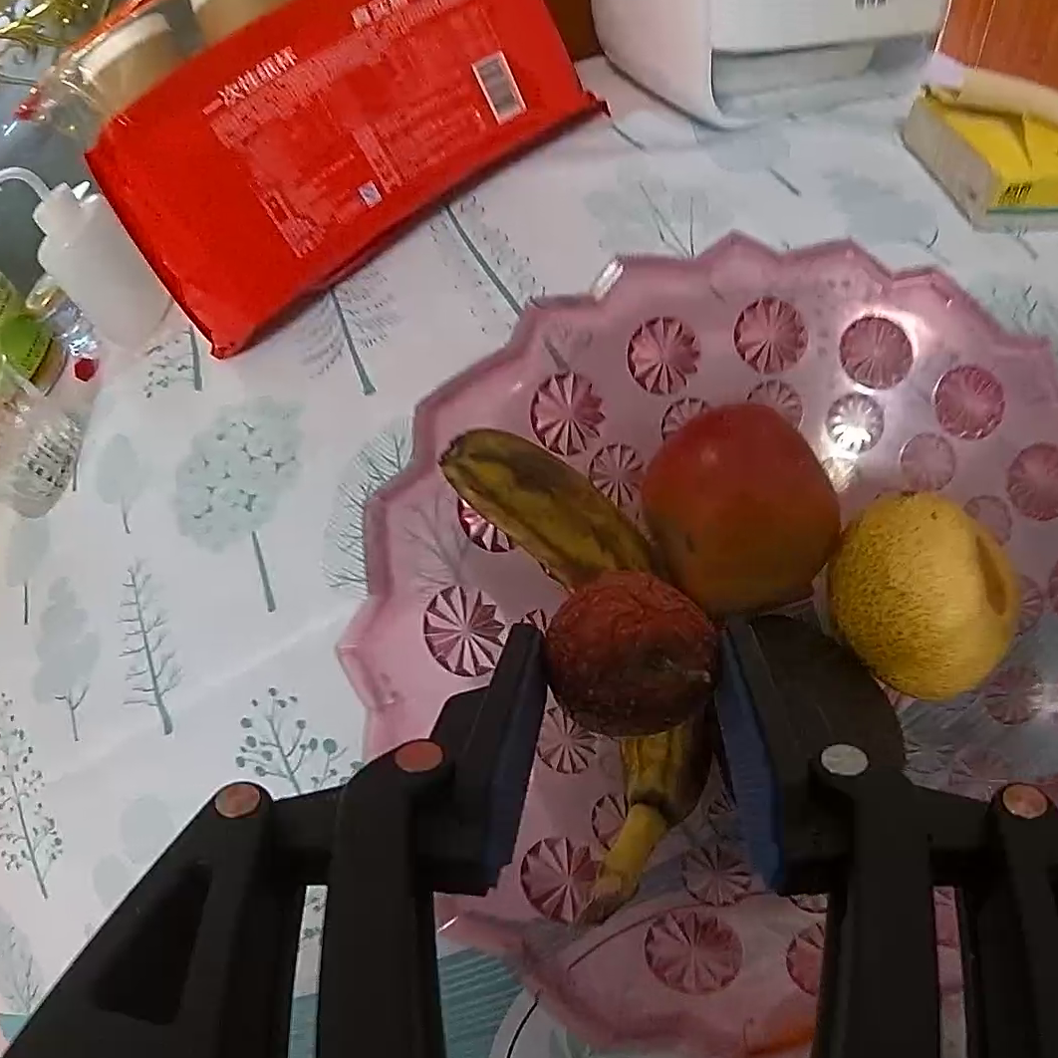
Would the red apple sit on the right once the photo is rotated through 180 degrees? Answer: no
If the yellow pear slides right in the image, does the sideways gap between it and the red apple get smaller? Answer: no
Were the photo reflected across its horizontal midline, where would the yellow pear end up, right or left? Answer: right
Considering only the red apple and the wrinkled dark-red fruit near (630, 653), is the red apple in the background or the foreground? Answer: the background
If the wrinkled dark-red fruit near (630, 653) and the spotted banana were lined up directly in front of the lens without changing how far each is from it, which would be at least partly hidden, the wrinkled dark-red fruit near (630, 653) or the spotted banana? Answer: the spotted banana
